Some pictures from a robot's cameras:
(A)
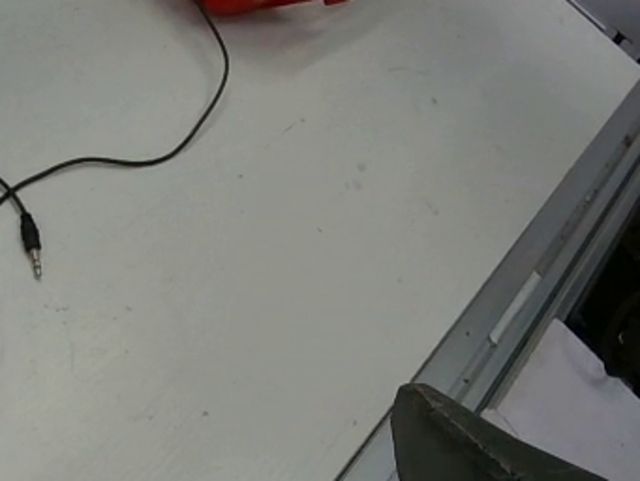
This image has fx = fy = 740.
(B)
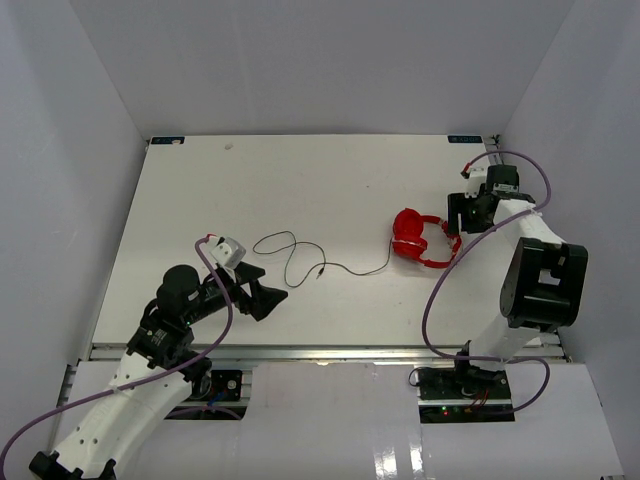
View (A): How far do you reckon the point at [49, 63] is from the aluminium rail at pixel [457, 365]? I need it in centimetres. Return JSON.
{"value_cm": 29.4}
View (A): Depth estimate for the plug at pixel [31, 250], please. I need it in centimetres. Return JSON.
{"value_cm": 35.0}
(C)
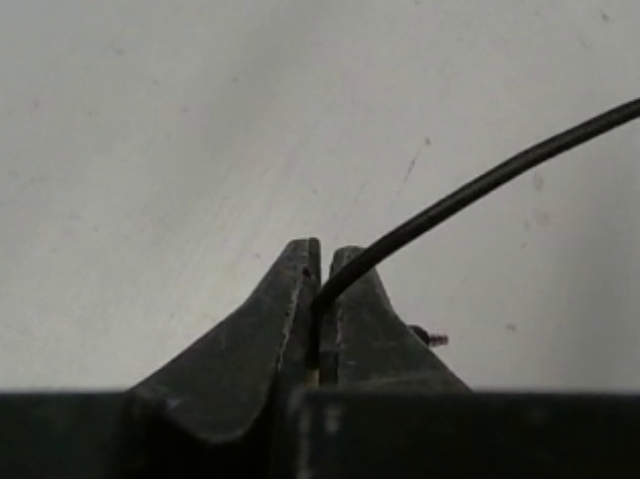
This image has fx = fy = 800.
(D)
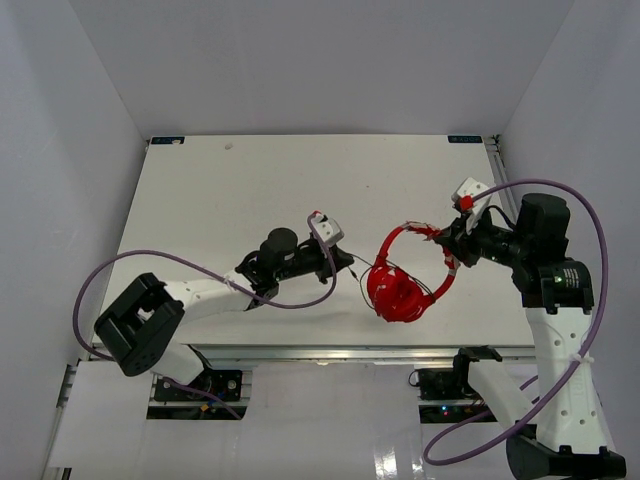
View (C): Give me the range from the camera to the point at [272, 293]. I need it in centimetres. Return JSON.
{"value_cm": 11.6}
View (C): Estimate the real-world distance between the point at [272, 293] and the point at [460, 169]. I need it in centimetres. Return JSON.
{"value_cm": 22.0}
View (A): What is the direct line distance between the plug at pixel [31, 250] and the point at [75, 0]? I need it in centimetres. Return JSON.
{"value_cm": 18.3}
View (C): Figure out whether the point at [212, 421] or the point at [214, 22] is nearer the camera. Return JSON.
{"value": "point at [212, 421]"}
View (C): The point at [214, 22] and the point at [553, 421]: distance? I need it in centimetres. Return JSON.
{"value_cm": 32.6}
